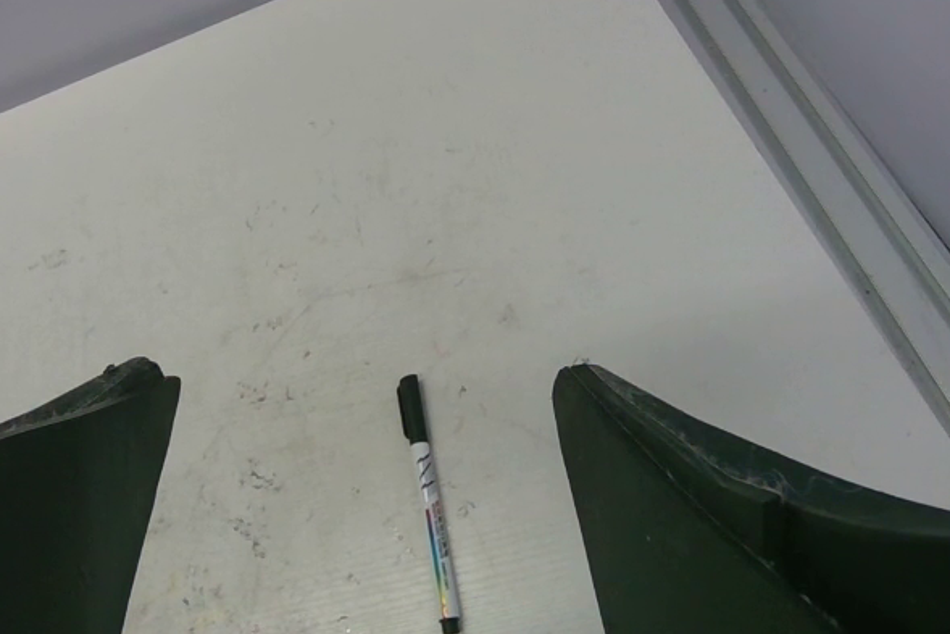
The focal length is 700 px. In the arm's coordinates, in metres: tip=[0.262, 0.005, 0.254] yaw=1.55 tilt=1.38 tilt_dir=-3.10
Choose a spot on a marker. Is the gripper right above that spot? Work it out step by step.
Marker: pixel (412, 397)
Going straight down, the gripper lands at: (513, 542)
Error right in the image ≈ -0.051 m
Error up in the image ≈ 0.083 m
Image right, in the arm's axes = (cos(yaw), sin(yaw)) = (cos(1.55), sin(1.55)) = (0.021, 1.000)
Image up, in the arm's axes = (-sin(yaw), cos(yaw)) = (-1.000, 0.021)
Move = error right × image right + error up × image up = -0.051 × (0.021, 1.000) + 0.083 × (-1.000, 0.021) = (-0.084, -0.049) m
New position = tip + move = (0.262, 0.005) + (-0.084, -0.049) = (0.178, -0.044) m
Distance to move = √((-0.084)² + (-0.049)²) = 0.097 m
Lined up (within 0.02 m)? 0.097 ≥ 0.02, so no
